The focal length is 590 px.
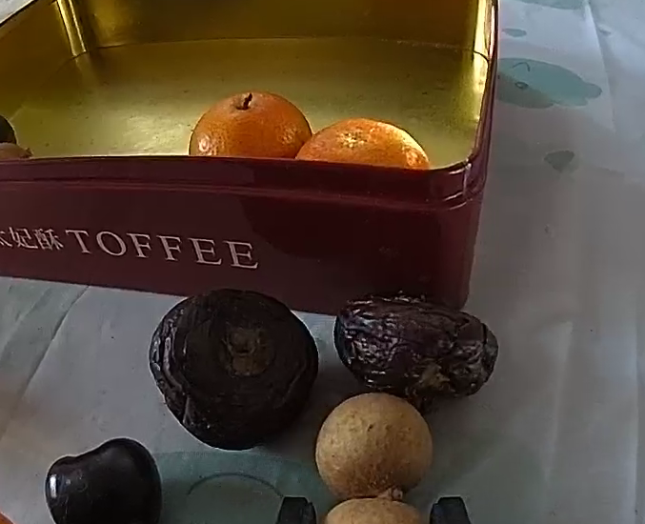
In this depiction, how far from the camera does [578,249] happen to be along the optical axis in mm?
174

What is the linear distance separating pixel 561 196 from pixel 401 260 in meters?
0.085

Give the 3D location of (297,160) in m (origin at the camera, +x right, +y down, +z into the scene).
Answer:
(-0.006, -0.023, 0.132)

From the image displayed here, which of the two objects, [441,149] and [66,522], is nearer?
[66,522]

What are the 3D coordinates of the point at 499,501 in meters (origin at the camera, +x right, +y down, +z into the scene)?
(0.040, 0.054, 0.121)

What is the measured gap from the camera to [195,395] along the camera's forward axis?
122 mm

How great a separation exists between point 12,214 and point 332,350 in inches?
4.17

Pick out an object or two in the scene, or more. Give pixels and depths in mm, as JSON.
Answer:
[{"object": "red toffee tin", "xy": [183, 240], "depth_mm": 154}, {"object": "dark plum", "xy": [102, 496], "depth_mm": 111}]

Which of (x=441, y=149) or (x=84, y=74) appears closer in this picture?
(x=441, y=149)

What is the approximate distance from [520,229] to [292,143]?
7.7cm

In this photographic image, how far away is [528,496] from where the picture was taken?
0.397ft

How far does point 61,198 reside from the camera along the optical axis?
151 mm

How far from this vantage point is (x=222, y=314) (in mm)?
132

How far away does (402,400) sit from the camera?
124mm

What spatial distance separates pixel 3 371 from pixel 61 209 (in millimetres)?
54

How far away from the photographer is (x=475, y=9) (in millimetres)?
251

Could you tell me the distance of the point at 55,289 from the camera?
183 mm

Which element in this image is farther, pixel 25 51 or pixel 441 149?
pixel 25 51
